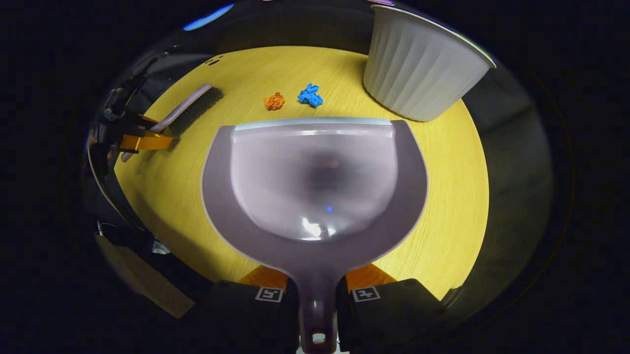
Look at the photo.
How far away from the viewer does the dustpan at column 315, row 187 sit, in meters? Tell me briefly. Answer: Roughly 0.152 metres from the viewpoint.
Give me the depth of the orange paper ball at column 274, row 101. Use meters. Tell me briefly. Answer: About 0.235 metres.
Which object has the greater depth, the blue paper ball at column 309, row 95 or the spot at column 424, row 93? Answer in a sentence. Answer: It would be the blue paper ball at column 309, row 95.
